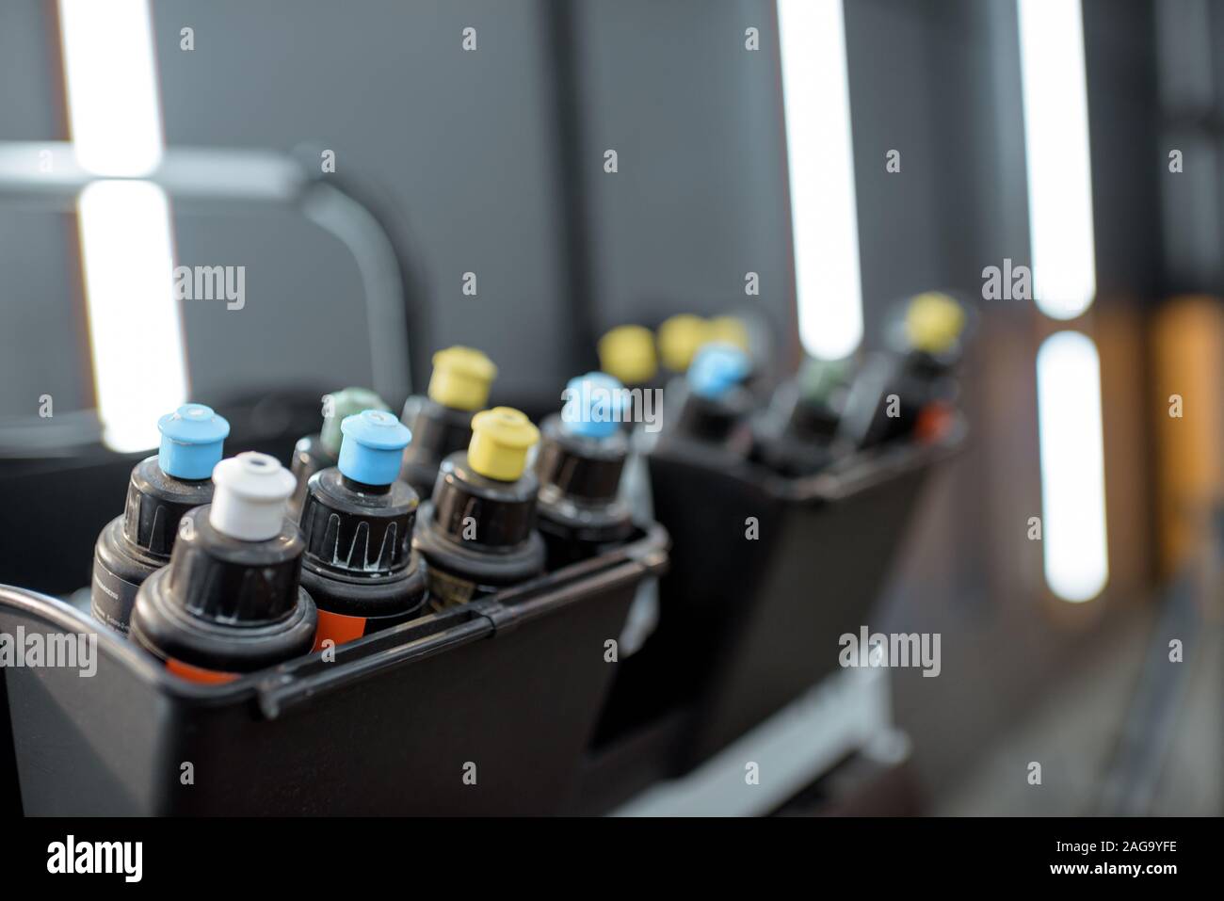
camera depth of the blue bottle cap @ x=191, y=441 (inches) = 24
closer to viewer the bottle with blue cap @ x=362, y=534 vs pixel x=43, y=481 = bottle with blue cap @ x=362, y=534
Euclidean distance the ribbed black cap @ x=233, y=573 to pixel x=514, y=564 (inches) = 6
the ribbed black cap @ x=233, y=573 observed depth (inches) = 22
